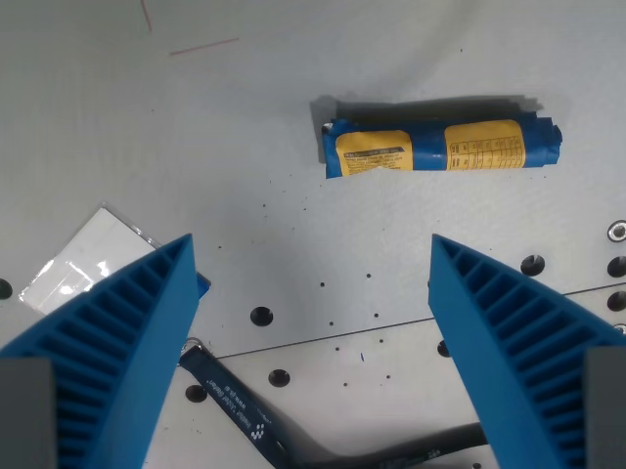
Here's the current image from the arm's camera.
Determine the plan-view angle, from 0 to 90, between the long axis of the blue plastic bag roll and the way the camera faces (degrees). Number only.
88
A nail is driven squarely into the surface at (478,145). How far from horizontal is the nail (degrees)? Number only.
65
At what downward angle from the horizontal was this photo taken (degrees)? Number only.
66
